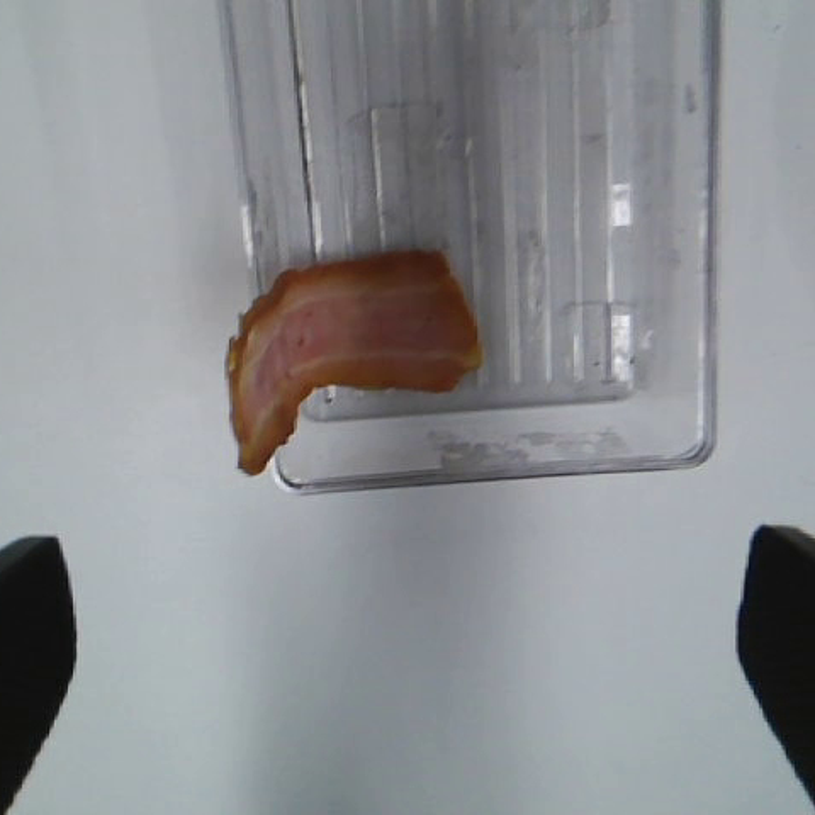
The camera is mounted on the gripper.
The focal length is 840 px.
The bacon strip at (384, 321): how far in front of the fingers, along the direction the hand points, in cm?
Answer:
16.7 cm
